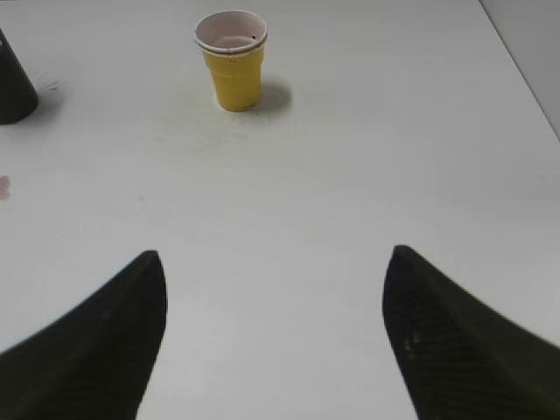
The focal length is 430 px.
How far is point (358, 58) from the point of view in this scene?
52.5 centimetres

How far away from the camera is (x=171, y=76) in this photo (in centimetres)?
50.8

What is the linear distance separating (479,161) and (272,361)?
0.28 metres

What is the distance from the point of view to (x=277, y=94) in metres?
0.49

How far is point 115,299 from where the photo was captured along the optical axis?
8.9 centimetres

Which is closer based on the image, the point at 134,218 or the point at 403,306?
the point at 403,306

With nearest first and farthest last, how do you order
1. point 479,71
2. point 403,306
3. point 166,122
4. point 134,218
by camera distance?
point 403,306, point 134,218, point 166,122, point 479,71

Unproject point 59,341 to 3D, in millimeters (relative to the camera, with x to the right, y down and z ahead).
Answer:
(-39, 26, 75)

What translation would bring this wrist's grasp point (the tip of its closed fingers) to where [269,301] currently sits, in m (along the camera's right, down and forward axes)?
(-0.008, 0.060, 0.219)

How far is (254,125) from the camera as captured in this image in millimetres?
457

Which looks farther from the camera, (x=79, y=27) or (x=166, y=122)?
(x=79, y=27)

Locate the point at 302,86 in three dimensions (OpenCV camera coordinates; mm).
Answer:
(24, -125, 496)

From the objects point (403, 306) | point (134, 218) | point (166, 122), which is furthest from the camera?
point (166, 122)

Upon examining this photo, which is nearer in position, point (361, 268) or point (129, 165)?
point (361, 268)

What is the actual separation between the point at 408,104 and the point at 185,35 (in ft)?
0.97

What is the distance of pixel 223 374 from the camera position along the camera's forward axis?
30.8cm

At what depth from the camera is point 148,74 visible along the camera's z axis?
51.0cm

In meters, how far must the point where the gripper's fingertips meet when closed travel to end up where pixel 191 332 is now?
0.23

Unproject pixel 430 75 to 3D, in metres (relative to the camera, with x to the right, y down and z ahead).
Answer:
(0.174, -0.138, 0.503)

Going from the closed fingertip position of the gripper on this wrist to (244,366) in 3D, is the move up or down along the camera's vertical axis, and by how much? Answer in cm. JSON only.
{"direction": "down", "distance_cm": 9.9}

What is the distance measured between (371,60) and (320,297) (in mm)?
314

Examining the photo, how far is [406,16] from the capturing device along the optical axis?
0.58 meters

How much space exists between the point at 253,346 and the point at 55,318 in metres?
0.15

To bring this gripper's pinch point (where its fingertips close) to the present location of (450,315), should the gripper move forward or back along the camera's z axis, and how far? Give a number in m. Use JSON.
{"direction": "back", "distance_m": 0.035}

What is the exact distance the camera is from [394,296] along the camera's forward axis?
11.3 centimetres

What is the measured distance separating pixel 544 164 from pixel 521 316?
0.17 m

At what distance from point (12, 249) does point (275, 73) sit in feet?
1.06
